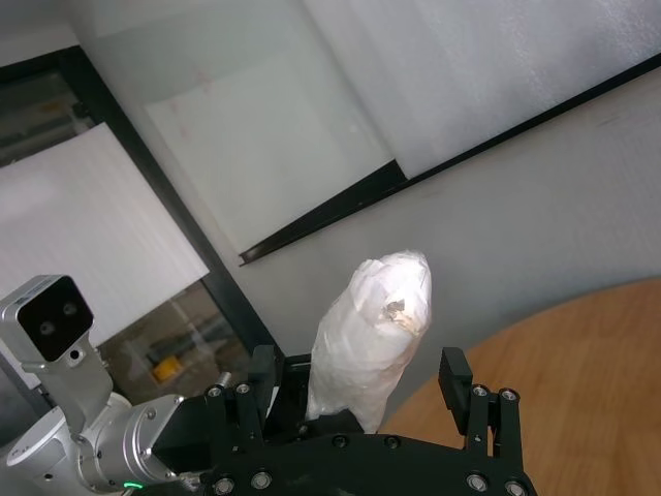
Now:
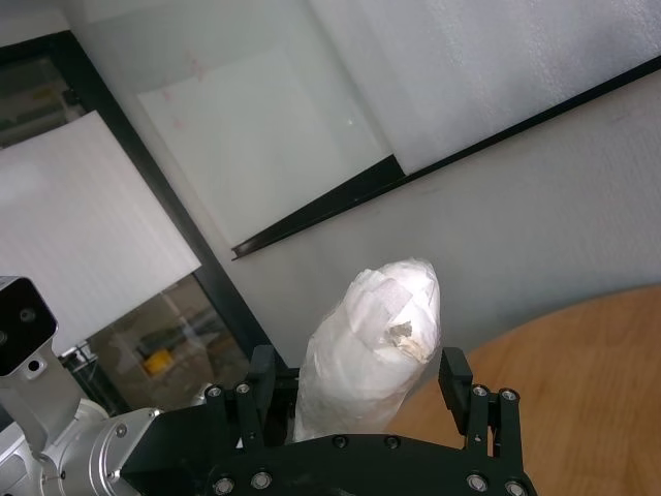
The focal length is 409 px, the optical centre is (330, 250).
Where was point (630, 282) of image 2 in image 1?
[624, 277]
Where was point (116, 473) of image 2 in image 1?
[147, 451]
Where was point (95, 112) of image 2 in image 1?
[104, 124]
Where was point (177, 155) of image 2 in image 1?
[184, 164]
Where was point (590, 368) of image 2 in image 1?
[584, 358]
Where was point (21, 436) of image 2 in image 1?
[61, 420]
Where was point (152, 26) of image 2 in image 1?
[159, 40]
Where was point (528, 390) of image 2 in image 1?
[526, 381]
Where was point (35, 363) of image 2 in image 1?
[76, 352]
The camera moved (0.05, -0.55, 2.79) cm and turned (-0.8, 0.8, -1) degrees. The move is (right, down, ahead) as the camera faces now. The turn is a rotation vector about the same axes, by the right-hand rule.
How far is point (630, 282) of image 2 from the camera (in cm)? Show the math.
In image 1: (624, 277)
Lens distortion: small
Without the rotation = (624, 277) rotated by (0.8, -0.8, 1) degrees = (615, 276)
Parallax in x = 615 - 630 = -15 px
Pixels from centre = 615 - 330 = 285 px
Depth = (focal length * move right - pixels from centre * move ahead) / parallax = (409 * 0.05 - 285 * 2.79) / (-15) = (20.45 - 795.15) / (-15) = -774.7 / (-15) = 51.6 cm
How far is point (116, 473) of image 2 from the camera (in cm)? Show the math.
In image 1: (147, 451)
Lens distortion: small
Without the rotation = (147, 451) rotated by (0.8, -0.8, 1) degrees = (138, 442)
Parallax in y = 442 - 473 = -31 px
Pixels from centre = 442 - 250 = 192 px
Depth = (focal length * move down - pixels from centre * move ahead) / parallax = (409 * (-0.55) - 192 * 2.79) / (-31) = (-224.95 - 535.68) / (-31) = -760.63 / (-31) = 24.5 cm
